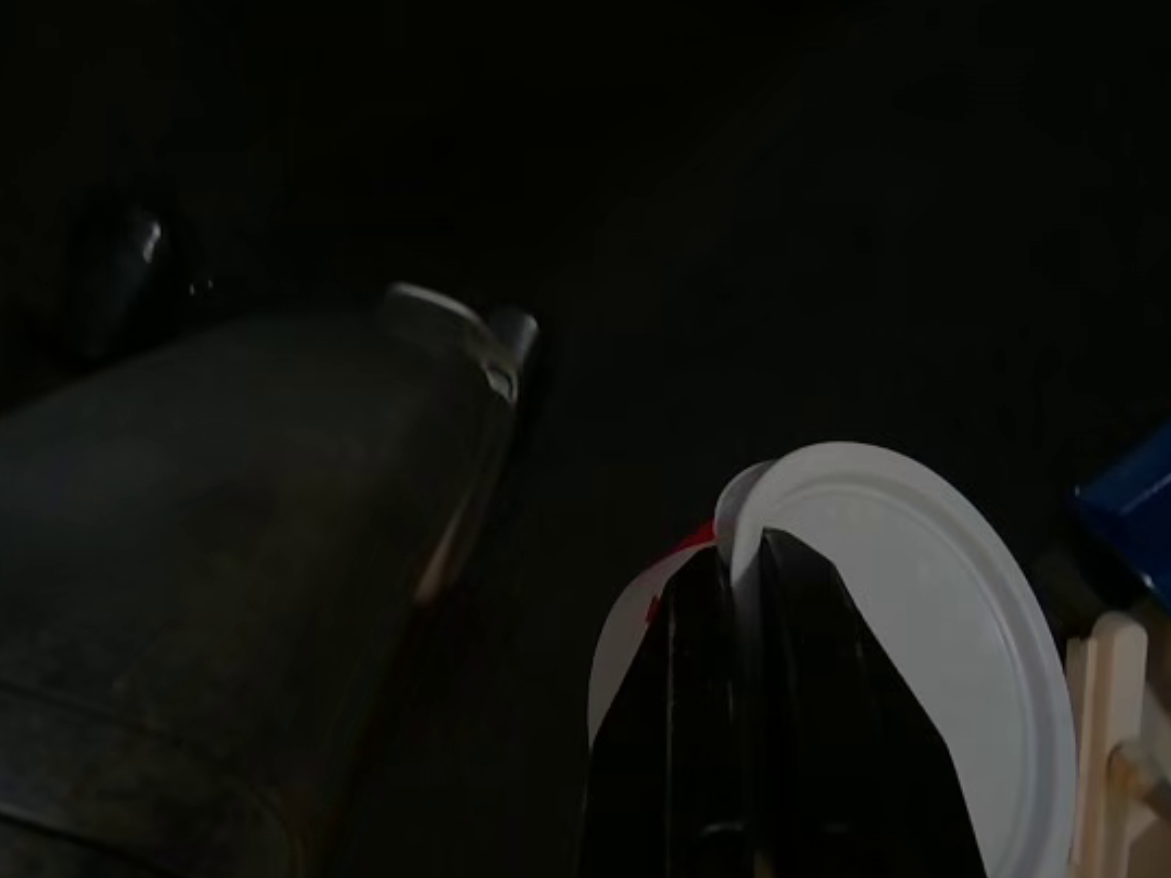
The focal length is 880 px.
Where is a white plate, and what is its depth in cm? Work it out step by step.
Location: (924, 624)
Opposite edges: (788, 457), (1074, 835)
Apparent span = √((1074 − 788)² + (835 − 457)²) = 474 px
Actual span ≈ 7.0 cm
Depth = focal length × actual span / apparent span = 880 × 7.0 / 474 = 13.0 cm
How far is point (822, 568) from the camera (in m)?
0.091
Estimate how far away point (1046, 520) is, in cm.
73.0
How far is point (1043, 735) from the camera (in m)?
0.136
